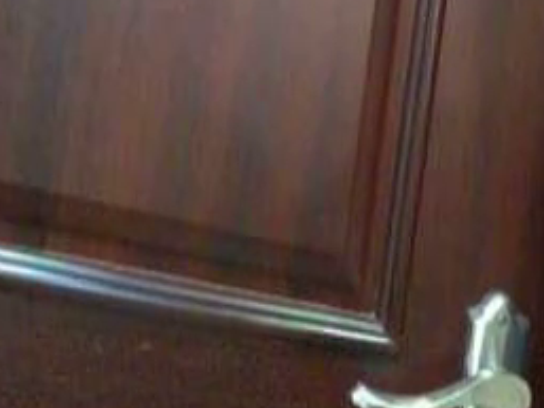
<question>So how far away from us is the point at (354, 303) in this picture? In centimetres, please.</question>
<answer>48.3 cm.</answer>
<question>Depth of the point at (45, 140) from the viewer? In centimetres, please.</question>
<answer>I'd estimate 48.3 cm.</answer>
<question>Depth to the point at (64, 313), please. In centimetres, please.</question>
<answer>Close to 47.7 cm.</answer>
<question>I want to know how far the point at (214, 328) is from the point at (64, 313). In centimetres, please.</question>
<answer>I get 9.2 cm.</answer>
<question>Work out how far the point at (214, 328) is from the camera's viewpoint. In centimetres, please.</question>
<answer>47.6 cm, roughly.</answer>
